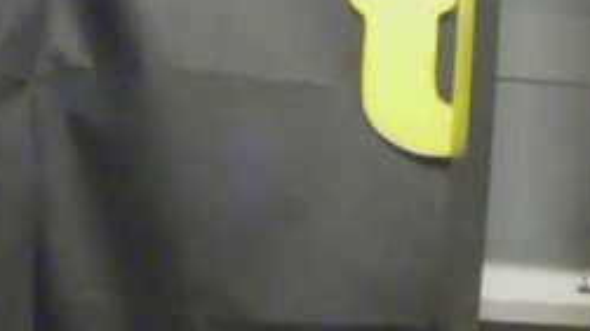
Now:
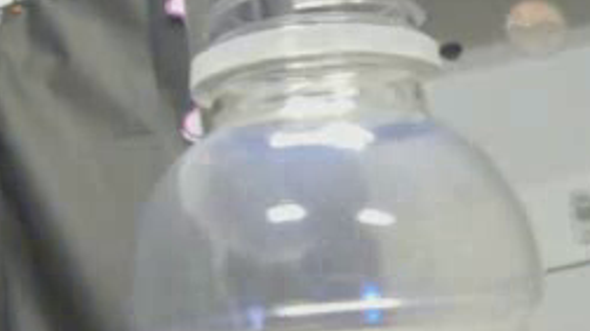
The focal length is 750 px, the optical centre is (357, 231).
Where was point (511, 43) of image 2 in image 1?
out of view
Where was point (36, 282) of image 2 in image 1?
out of view
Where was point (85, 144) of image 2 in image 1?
out of view
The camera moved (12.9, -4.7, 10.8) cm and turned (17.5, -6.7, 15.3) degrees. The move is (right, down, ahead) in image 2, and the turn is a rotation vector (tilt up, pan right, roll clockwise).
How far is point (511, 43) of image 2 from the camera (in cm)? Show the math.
Match in image 1: out of view, so can't triangulate
Depth by eye ~ 61.1 cm
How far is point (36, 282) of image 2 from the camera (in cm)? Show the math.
Match in image 1: out of view, so can't triangulate
Depth by eye ~ 102.5 cm
